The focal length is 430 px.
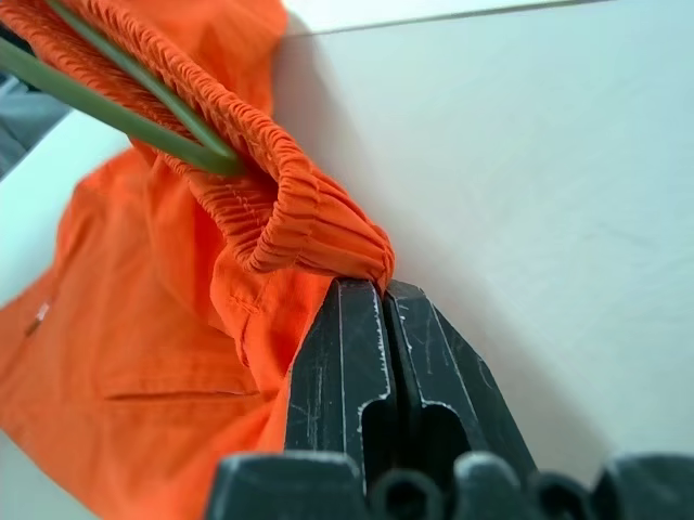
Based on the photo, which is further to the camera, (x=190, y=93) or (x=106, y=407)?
(x=106, y=407)

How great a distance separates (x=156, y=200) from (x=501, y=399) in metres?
0.196

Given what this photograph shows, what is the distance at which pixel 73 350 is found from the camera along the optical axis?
0.217 m

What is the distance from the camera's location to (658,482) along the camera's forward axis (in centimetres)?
4.5

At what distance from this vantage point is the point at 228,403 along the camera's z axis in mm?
153

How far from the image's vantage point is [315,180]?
0.248 ft

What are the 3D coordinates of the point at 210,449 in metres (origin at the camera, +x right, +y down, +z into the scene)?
(-0.044, 0.066, 0.146)

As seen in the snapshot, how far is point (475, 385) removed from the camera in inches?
2.41

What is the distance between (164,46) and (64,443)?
17.5cm

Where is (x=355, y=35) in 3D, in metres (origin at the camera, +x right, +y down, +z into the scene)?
(0.010, -0.146, 0.279)

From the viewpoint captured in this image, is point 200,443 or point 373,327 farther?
point 200,443

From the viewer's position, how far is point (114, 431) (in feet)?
0.568

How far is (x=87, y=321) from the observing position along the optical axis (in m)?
0.224

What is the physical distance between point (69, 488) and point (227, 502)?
0.576 ft

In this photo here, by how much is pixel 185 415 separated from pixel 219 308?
4.8 centimetres

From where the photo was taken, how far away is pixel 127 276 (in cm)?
22.6

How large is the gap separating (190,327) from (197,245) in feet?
0.115

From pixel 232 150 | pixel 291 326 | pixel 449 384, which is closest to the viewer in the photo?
pixel 449 384

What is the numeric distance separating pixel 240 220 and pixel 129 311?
0.150 meters

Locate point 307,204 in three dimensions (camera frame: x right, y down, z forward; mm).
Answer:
(-6, -9, 74)

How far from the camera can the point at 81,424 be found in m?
0.185

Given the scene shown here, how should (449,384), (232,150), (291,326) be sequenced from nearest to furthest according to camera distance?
(449,384)
(232,150)
(291,326)
